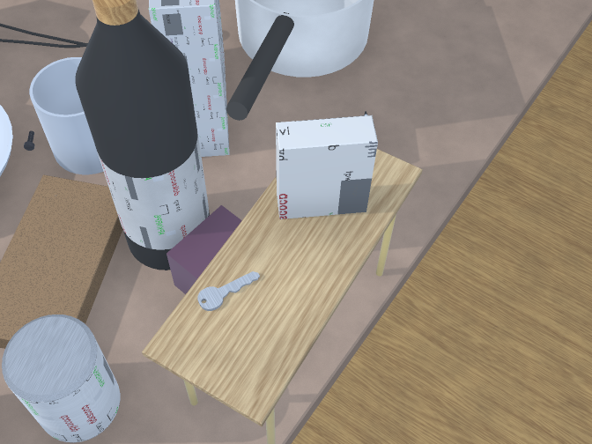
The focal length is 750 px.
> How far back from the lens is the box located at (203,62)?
71.4 centimetres
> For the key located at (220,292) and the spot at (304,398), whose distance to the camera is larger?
the spot at (304,398)
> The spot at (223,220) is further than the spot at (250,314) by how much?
15.2 centimetres
